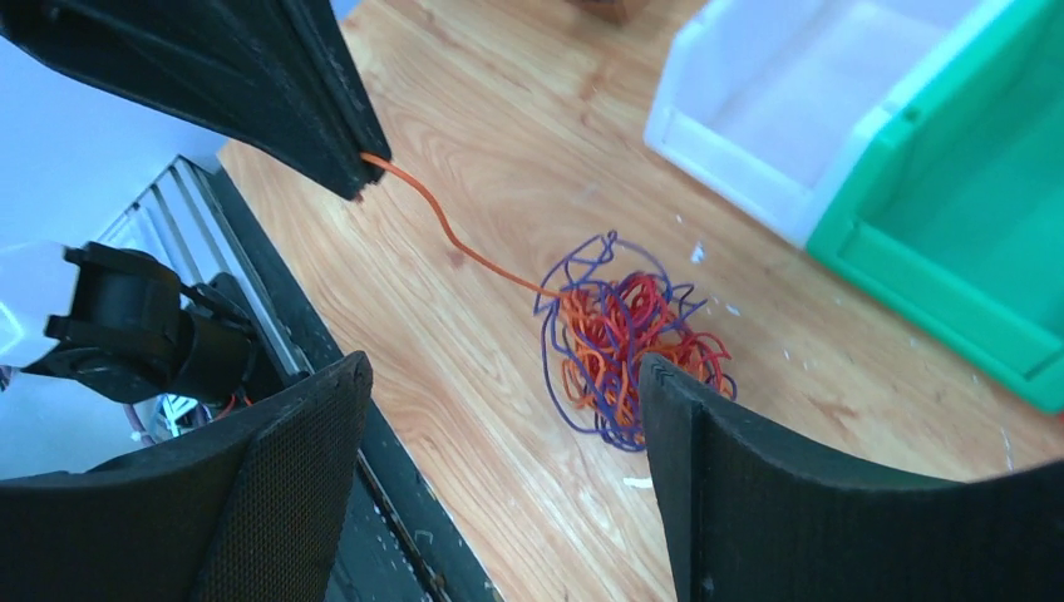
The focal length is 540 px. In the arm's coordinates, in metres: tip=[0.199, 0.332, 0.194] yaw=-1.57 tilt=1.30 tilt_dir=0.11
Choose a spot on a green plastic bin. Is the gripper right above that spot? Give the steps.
Green plastic bin: pixel (940, 231)
Spot straight below the gripper: (638, 453)
Gap right in the image ≈ 0.171 m
Gap up in the image ≈ 0.105 m
Image right, in the arm's axes = (cos(yaw), sin(yaw)) = (cos(-1.57), sin(-1.57)) = (0.001, -1.000)
Image up, in the arm's axes = (-sin(yaw), cos(yaw)) = (1.000, 0.001)
Move = gap right × image right + gap up × image up = 0.171 × (0.001, -1.000) + 0.105 × (1.000, 0.001) = (0.105, -0.171) m
Target = tip + move = (0.199, 0.332) + (0.105, -0.171) = (0.304, 0.161) m
Length of the move = √(0.105² + (-0.171)²) = 0.201 m
Lined up (within 0.02 m)? 0.201 ≥ 0.02, so no
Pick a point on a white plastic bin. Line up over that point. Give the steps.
White plastic bin: pixel (792, 74)
Spot straight below the gripper: (638, 453)
Gap right in the image ≈ 0.121 m
Gap up in the image ≈ 0.233 m
Image right, in the arm's axes = (cos(yaw), sin(yaw)) = (cos(-1.57), sin(-1.57)) = (0.001, -1.000)
Image up, in the arm's axes = (-sin(yaw), cos(yaw)) = (1.000, 0.001)
Move = gap right × image right + gap up × image up = 0.121 × (0.001, -1.000) + 0.233 × (1.000, 0.001) = (0.233, -0.121) m
Target = tip + move = (0.199, 0.332) + (0.233, -0.121) = (0.432, 0.211) m
Length of the move = √(0.233² + (-0.121)²) = 0.263 m
Lined up to begin with (within 0.02 m)? 0.263 ≥ 0.02, so no
